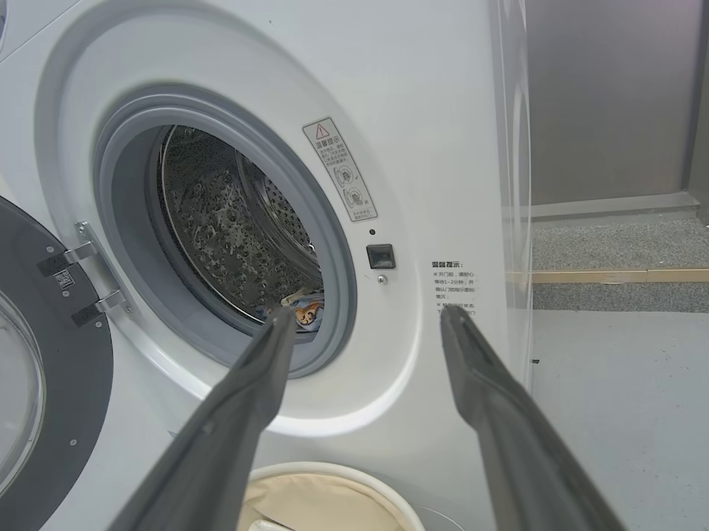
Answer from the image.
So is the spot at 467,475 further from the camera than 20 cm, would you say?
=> Yes.
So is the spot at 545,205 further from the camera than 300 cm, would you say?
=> No.
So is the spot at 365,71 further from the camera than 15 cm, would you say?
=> Yes.
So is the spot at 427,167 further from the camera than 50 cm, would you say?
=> No.
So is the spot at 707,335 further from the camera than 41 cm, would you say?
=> Yes.
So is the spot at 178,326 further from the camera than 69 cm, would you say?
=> No.
